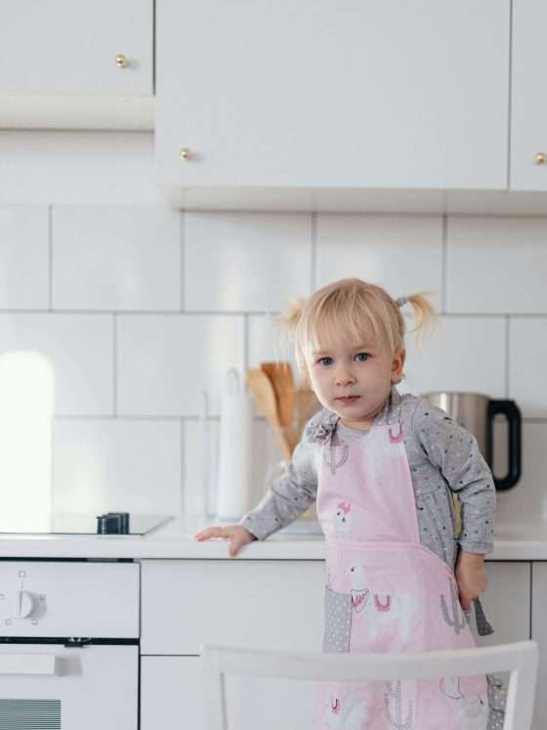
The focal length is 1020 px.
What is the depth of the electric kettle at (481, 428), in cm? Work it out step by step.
Edge pixels: (438, 391), (512, 490)
Actual size: about 22.6 cm
Size in the image = sqrt((512 - 438)^2 + (490 - 391)^2) = 124 px
Distance = focal length * actual size / size in the image = 1020 * 22.6 / 124 = 185.9 cm
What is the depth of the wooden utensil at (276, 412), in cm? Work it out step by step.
Edge pixels: (264, 362), (287, 459)
Actual size: about 17.7 cm
Size in the image = sqrt((287 - 264)^2 + (459 - 362)^2) = 100 px
Distance = focal length * actual size / size in the image = 1020 * 17.7 / 100 = 180.5 cm
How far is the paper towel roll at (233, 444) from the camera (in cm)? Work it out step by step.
Edge pixels: (237, 370), (230, 521)
Actual size: about 26.0 cm
Size in the image = sqrt((237 - 230)^2 + (521 - 370)^2) = 151 px
Distance = focal length * actual size / size in the image = 1020 * 26.0 / 151 = 175.6 cm
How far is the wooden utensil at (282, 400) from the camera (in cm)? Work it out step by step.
Edge pixels: (268, 361), (291, 431)
Actual size: about 13.1 cm
Size in the image = sqrt((291 - 268)^2 + (431 - 361)^2) = 74 px
Distance = focal length * actual size / size in the image = 1020 * 13.1 / 74 = 180.6 cm
